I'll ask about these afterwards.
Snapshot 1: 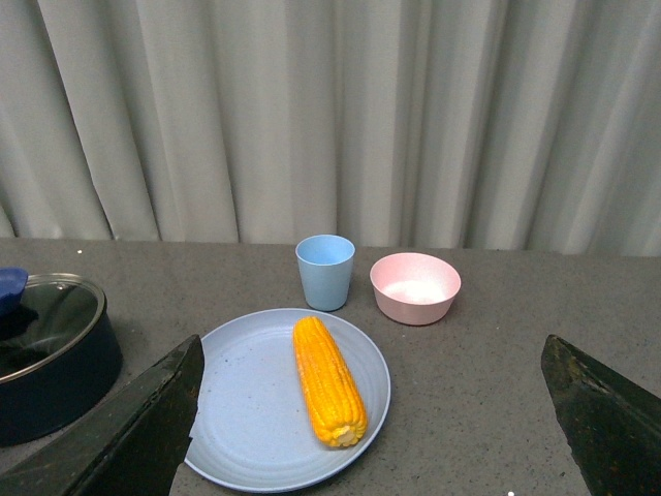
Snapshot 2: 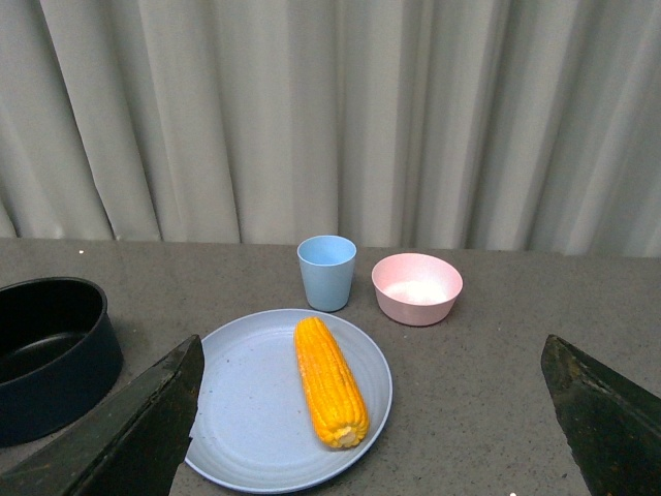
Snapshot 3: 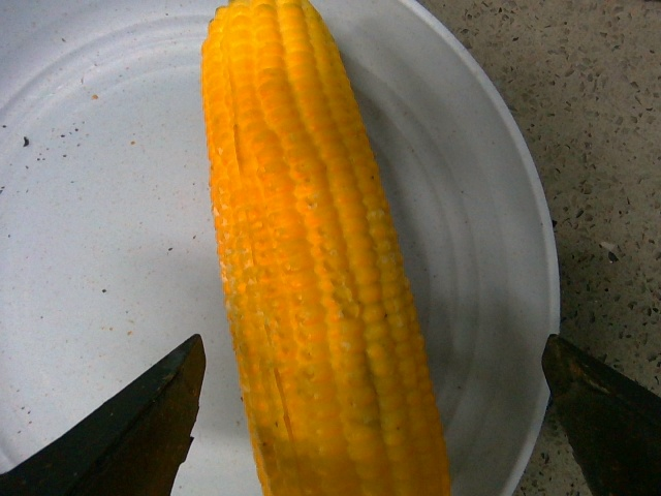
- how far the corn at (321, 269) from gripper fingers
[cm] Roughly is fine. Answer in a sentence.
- It measures 2 cm.
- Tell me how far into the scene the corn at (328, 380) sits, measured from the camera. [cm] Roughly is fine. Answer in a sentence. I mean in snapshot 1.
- The depth is 39 cm.
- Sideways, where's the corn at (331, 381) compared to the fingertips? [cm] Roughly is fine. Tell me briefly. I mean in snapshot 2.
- 1 cm to the left.
